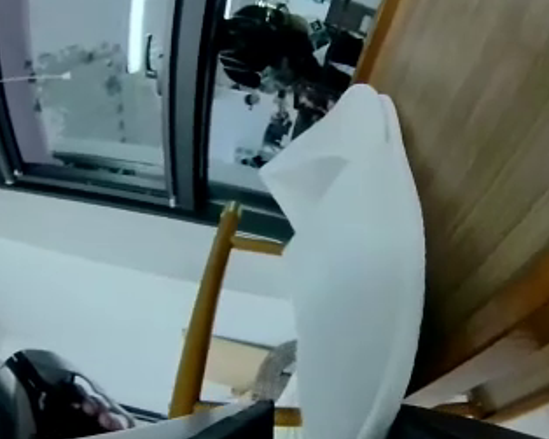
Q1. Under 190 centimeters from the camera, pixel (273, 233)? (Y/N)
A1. Y

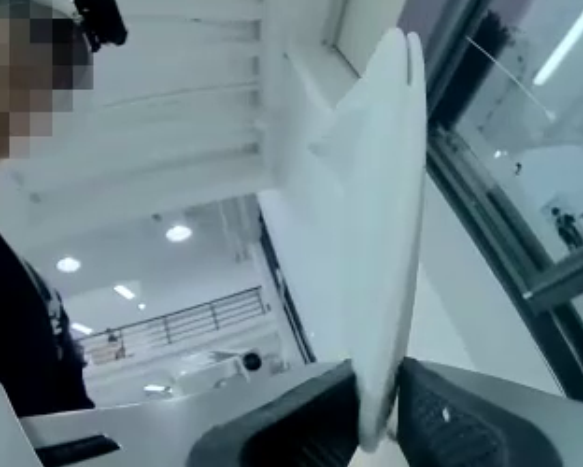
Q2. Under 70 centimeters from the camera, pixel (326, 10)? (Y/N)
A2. N

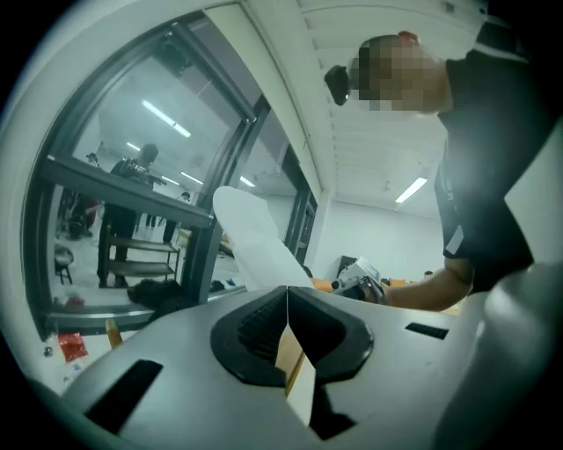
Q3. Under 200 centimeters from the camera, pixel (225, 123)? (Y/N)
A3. Y

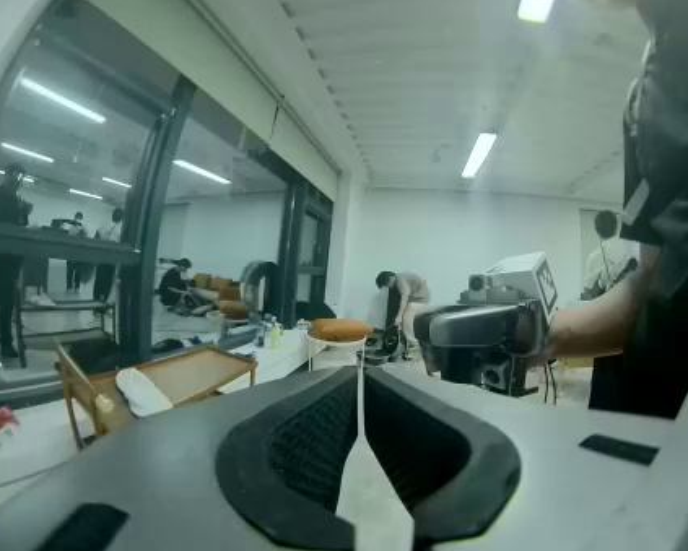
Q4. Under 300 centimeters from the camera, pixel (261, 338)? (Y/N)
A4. Y

